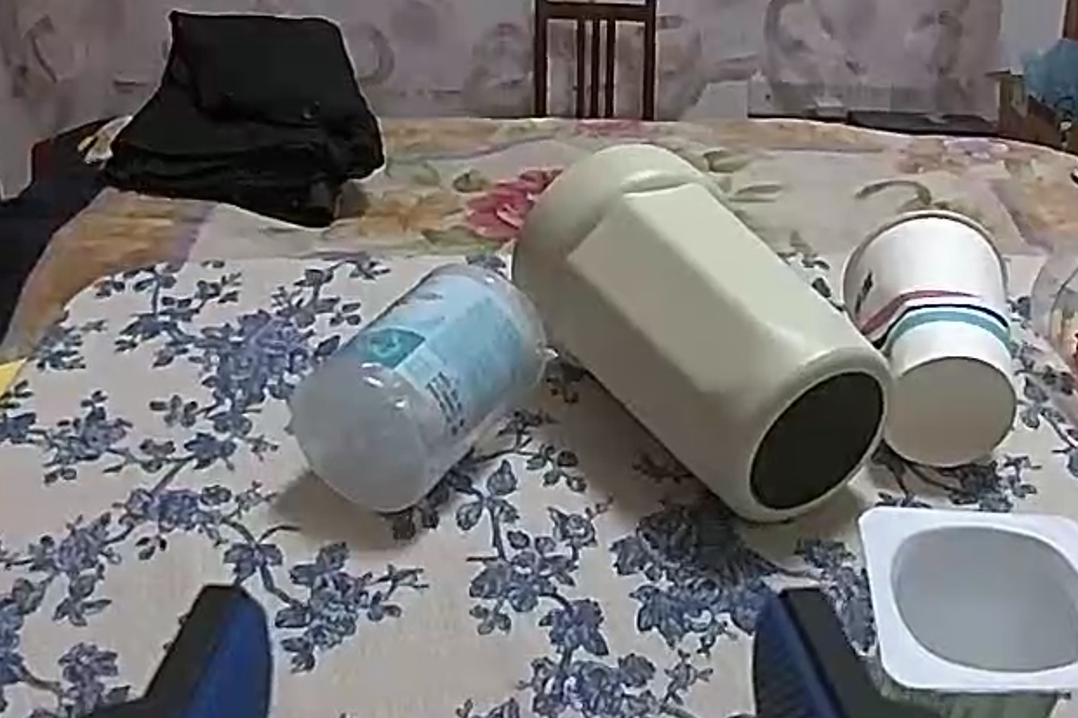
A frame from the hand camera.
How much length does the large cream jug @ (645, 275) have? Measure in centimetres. I'd put the large cream jug @ (645, 275) at 15 cm.
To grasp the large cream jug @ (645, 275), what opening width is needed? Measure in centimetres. 7 cm wide.
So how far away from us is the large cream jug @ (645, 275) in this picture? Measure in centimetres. Approximately 35 cm.
